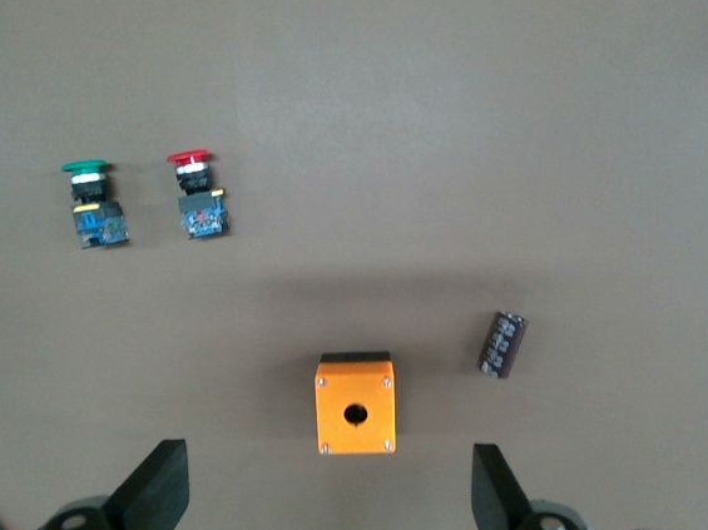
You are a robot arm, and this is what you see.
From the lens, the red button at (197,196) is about 44.8 cm away.
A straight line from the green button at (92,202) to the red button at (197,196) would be 9.6 cm long.
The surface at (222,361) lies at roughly 50.2 cm from the camera.
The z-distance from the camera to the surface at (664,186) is 46.0 cm.
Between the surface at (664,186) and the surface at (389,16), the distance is 30.7 cm.
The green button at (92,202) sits 44.6 cm from the camera.
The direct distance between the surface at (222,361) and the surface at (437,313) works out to 22.7 cm.
